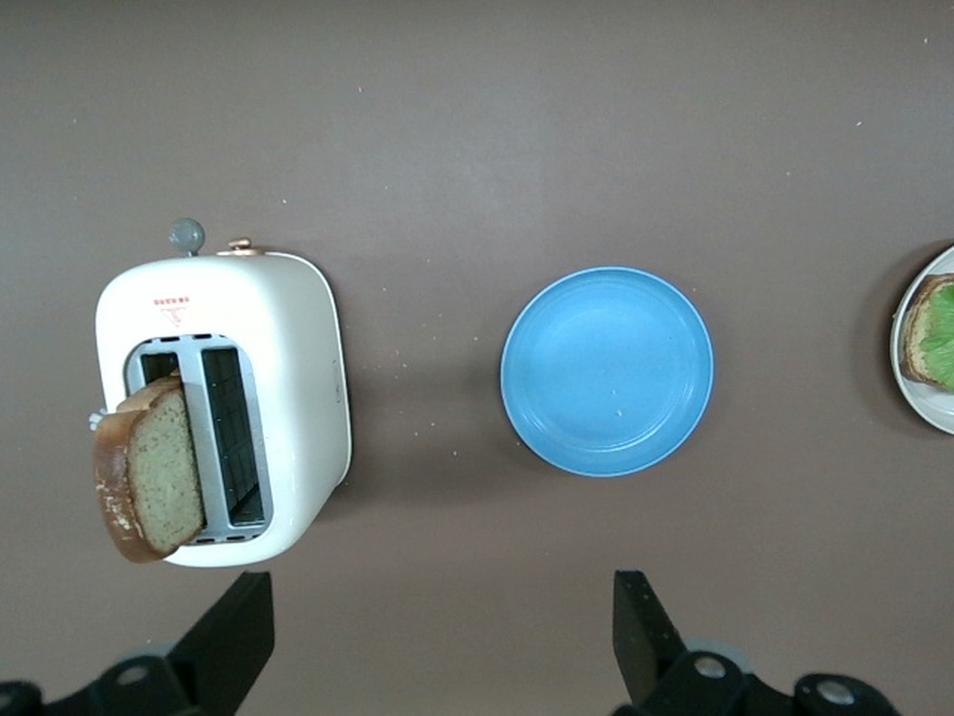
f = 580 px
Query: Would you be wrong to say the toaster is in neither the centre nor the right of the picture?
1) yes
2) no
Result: 2
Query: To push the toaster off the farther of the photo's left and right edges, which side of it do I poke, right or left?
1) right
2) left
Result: 2
